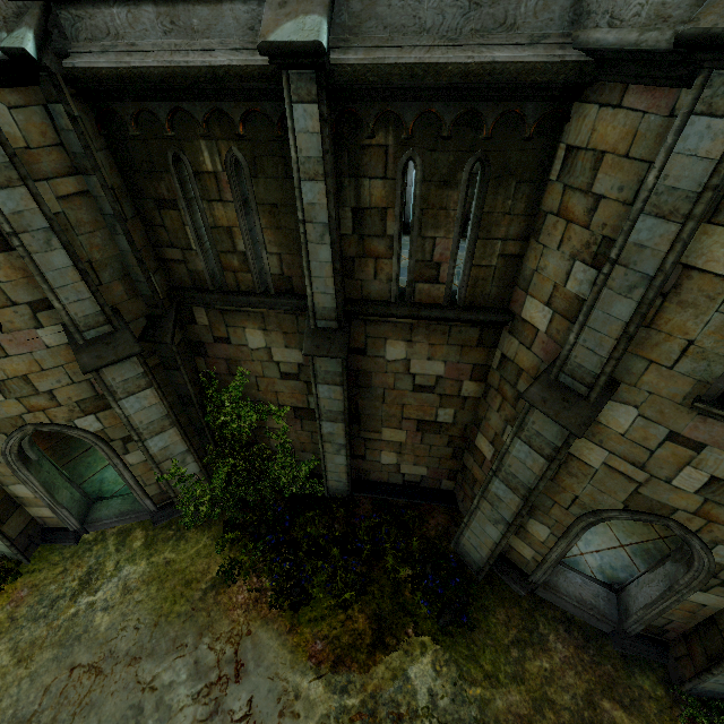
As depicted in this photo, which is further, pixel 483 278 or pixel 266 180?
pixel 483 278

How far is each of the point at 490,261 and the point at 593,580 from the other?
806 cm

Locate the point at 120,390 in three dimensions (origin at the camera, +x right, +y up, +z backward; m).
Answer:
(-4.80, -0.57, -7.19)

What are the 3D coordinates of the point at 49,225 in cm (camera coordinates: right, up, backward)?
(-474, 206, -548)

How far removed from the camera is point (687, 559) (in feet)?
20.5

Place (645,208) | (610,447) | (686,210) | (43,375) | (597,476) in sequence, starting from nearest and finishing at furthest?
1. (686,210)
2. (645,208)
3. (610,447)
4. (597,476)
5. (43,375)

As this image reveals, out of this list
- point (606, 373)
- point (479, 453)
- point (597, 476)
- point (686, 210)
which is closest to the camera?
point (686, 210)

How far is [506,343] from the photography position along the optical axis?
6.89 meters

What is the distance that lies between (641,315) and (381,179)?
3.95 m

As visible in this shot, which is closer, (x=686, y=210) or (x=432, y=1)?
(x=686, y=210)

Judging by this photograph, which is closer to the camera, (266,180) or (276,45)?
(276,45)

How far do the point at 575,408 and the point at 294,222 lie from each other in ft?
17.6

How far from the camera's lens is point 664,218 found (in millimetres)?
3793

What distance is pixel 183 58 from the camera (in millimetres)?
4684

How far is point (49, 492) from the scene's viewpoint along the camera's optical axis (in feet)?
28.0

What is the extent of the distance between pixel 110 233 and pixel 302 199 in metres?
3.62

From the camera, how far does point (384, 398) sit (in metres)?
8.41

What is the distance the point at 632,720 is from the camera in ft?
22.8

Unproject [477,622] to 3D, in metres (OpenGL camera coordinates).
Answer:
(2.58, -5.80, -8.05)

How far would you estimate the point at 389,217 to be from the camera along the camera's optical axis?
588cm

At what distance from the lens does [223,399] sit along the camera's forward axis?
899 centimetres

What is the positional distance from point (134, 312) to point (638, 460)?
364 inches

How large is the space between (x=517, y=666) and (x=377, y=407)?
614 cm
